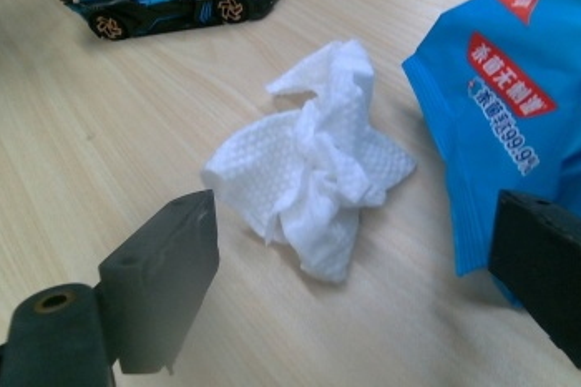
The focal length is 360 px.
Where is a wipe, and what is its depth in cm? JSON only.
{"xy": [316, 180], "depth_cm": 13.9}
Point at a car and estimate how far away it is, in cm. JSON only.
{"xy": [170, 5], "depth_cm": 24.7}
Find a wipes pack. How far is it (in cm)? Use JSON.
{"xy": [568, 113], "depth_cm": 10.5}
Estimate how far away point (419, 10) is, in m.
0.237
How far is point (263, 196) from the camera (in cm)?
14.9
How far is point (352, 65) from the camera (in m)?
0.152
